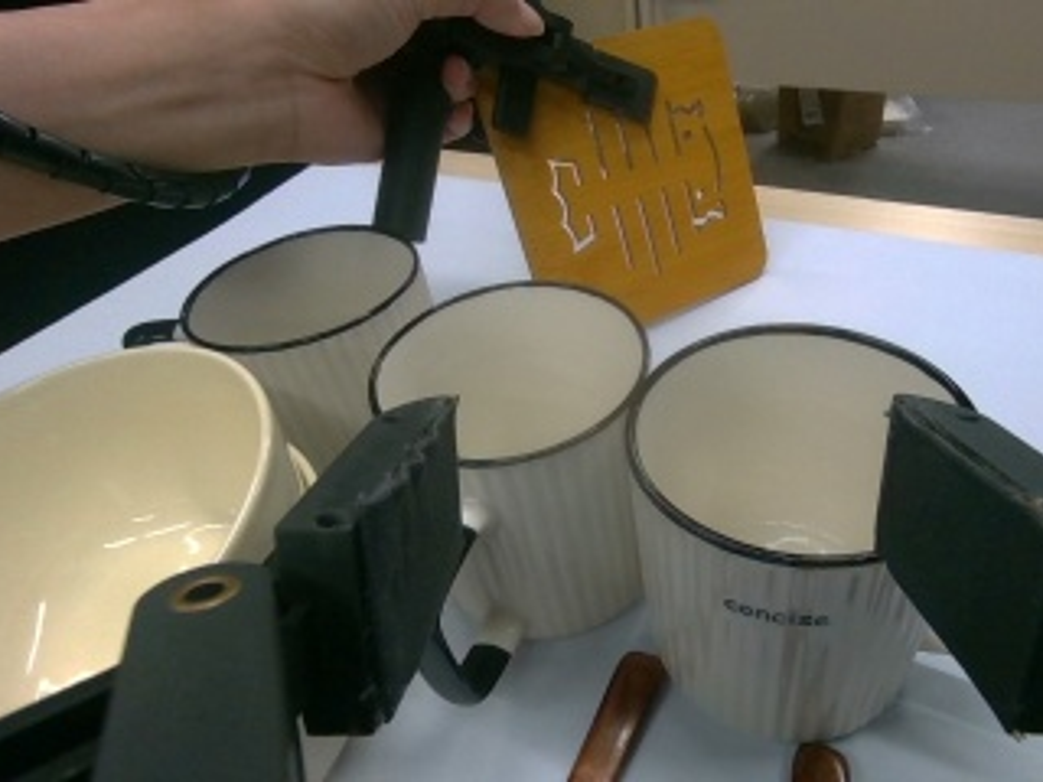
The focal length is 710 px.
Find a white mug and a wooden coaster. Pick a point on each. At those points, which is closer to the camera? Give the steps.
White mug: pixel (790, 627), depth ≈ 16.6 cm
Wooden coaster: pixel (633, 193), depth ≈ 35.8 cm
Compare the depths: 16.6 < 35.8
Closer: white mug
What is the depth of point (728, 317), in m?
0.38
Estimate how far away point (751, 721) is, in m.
0.21
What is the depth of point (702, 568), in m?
0.17
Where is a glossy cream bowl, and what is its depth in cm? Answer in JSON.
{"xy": [118, 477], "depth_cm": 21.9}
